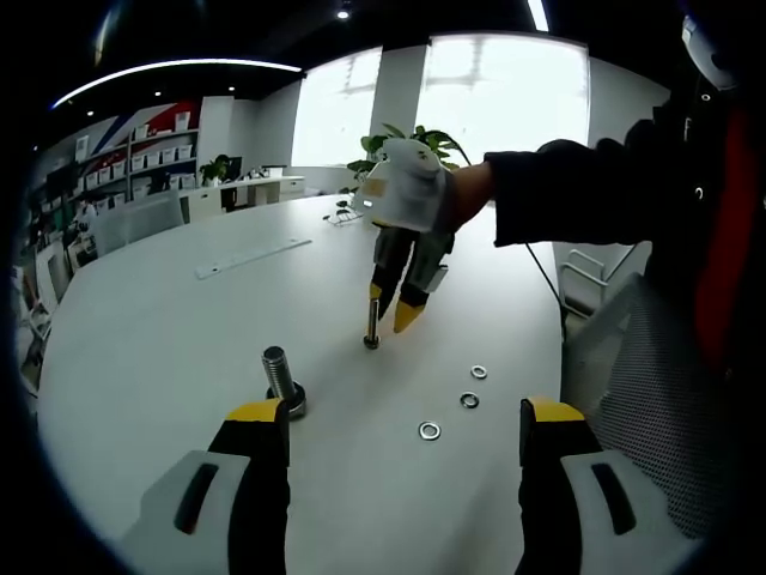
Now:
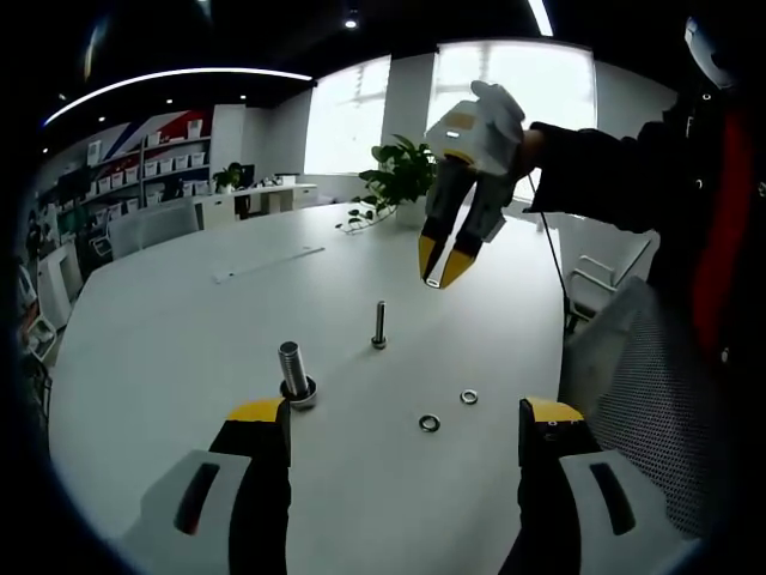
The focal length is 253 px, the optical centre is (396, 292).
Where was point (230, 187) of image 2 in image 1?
[217, 180]
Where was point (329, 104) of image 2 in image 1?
[318, 96]
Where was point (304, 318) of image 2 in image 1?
[292, 315]
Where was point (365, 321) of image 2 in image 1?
[356, 318]
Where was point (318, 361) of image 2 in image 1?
[309, 361]
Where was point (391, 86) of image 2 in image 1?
[382, 78]
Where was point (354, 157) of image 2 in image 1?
[343, 148]
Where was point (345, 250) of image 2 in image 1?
[333, 243]
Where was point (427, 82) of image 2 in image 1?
[418, 73]
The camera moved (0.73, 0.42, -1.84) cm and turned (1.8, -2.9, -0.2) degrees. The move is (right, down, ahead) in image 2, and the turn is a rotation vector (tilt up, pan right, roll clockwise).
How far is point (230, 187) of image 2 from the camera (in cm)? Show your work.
Same point in image 1: (217, 180)
Lens distortion: too large to triangulate
Estimated depth ~ 243.8 cm
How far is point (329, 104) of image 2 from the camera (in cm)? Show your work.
Same point in image 1: (318, 96)
Lens distortion: too large to triangulate
Estimated depth ~ 306.2 cm
